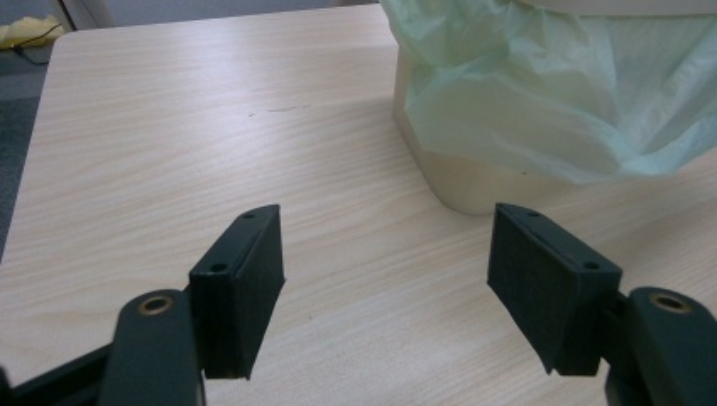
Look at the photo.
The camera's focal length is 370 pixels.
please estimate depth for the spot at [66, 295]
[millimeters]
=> Roughly 186 millimeters.
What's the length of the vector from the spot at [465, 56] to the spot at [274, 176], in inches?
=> About 5.7 inches.
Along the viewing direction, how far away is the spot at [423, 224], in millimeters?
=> The spot at [423, 224] sits about 234 millimeters away.
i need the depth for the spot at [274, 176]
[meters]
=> I'd say 0.254 meters.
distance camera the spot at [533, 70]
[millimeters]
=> Depth: 147 millimeters.
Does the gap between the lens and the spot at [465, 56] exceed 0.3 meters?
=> No.
